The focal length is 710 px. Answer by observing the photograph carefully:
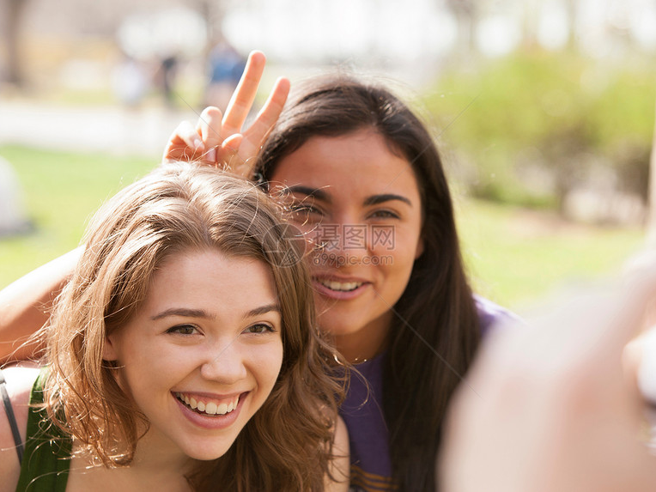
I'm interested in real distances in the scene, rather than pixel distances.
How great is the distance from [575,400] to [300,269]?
1432 millimetres

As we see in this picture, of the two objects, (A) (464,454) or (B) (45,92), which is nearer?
(A) (464,454)

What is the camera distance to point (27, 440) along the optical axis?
6.00 ft

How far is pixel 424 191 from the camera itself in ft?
8.42

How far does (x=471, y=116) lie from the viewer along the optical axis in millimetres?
10044

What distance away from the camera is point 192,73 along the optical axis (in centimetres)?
2851

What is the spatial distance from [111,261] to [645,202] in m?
9.33

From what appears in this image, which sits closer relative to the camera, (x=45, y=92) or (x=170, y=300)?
(x=170, y=300)

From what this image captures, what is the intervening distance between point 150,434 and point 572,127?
879 cm

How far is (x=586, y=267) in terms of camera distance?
702 centimetres

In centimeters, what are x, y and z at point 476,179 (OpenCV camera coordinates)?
(215, -97, 1027)

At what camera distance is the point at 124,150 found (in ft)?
41.7

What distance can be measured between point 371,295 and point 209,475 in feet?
2.50

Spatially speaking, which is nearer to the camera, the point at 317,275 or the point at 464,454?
the point at 464,454

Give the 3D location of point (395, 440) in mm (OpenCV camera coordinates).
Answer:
(231, 667, 2435)

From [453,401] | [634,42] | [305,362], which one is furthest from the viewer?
[634,42]

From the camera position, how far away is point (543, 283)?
6330mm

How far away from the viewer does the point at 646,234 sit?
8.77 m

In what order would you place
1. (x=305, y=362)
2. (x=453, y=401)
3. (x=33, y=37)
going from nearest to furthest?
(x=305, y=362), (x=453, y=401), (x=33, y=37)

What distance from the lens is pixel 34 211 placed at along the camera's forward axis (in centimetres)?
856

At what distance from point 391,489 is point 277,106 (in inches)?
53.1

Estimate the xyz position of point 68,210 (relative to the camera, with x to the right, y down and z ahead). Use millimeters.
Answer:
(-3119, -423, 8551)

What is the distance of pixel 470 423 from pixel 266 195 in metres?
1.58
